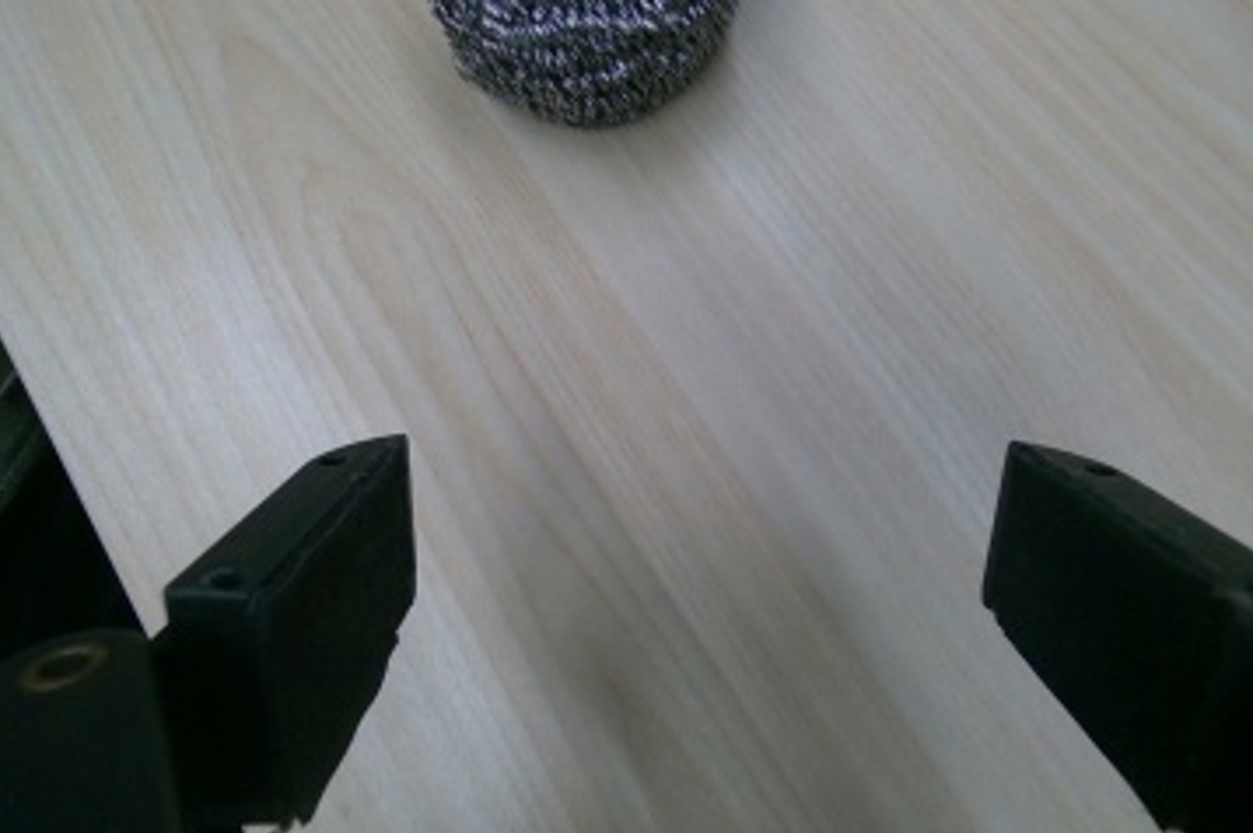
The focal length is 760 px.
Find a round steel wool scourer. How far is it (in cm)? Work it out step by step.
Position in the image: (582, 61)
Edge pixels: (460, 63), (705, 63)
Size in pixels = 705 − 460 = 245 px
Actual size ≈ 4.5 cm
Distance from the camera = focal length × actual size / size in pixels = 760 × 4.5 / 245 = 14.0 cm
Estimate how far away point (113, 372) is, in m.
0.147
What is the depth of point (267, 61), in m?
0.159
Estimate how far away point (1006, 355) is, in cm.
14.0
